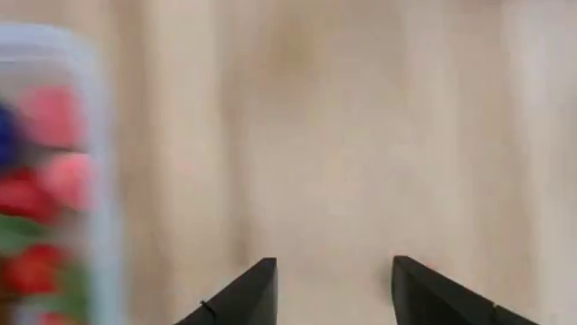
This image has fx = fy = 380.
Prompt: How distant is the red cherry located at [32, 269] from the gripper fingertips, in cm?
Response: Close to 16.7 centimeters.

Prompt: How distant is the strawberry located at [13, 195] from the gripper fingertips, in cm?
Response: Close to 17.2 centimeters.

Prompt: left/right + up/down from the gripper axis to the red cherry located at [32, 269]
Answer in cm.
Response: It's 14.6 centimeters to the left and 4.0 centimeters down in the gripper's frame.

